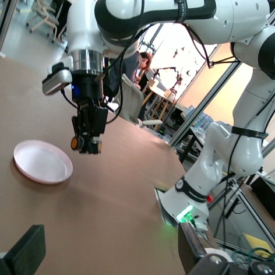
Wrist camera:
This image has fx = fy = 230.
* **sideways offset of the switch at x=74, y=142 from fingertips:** 4.8 inches left
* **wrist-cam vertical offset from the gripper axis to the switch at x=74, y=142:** 1.0 inches up
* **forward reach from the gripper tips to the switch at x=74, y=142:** 16.2 inches
